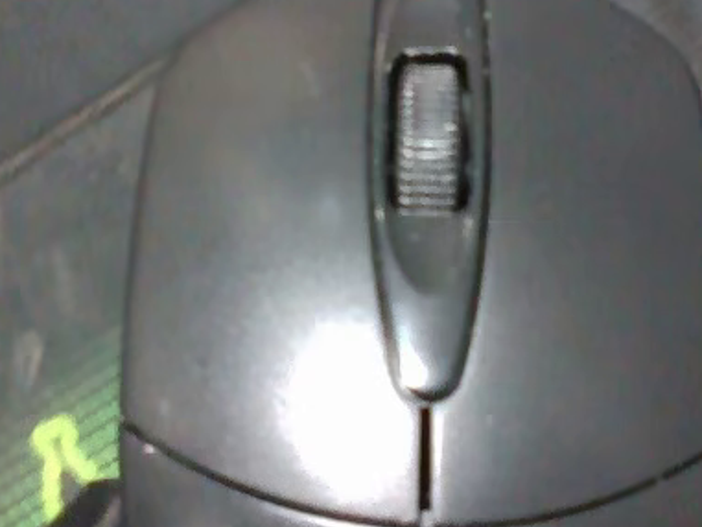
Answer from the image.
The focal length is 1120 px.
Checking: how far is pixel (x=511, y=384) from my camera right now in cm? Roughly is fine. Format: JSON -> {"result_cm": 8}
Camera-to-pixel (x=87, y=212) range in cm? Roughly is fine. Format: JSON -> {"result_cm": 24}
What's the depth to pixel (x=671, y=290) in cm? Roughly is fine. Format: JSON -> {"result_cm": 9}
